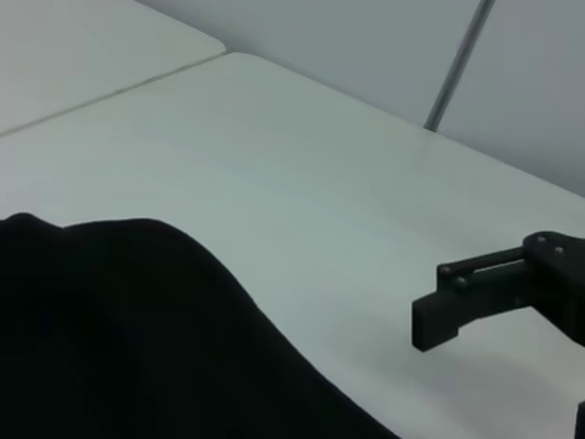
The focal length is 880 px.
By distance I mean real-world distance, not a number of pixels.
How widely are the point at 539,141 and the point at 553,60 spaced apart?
0.235 ft

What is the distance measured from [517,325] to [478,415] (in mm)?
109

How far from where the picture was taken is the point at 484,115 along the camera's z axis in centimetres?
79.1

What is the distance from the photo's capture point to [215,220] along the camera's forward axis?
520mm

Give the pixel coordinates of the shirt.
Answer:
(93, 394)

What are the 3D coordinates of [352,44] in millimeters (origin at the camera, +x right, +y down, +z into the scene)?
(54, -159, 804)

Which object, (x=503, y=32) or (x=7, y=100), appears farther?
(x=503, y=32)

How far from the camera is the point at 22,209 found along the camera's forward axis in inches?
18.01

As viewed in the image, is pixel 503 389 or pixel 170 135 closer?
pixel 503 389

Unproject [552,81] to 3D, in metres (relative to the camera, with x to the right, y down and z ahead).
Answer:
(0.216, -0.116, 0.763)

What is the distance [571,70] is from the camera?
0.755 meters

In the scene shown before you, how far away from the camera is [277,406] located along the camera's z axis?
0.352 metres

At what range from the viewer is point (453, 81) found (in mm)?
789

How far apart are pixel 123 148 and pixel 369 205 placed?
17.5 centimetres

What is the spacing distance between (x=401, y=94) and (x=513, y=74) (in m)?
0.096

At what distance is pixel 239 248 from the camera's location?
502mm

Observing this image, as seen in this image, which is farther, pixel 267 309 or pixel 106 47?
pixel 106 47

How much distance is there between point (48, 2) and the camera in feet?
2.491
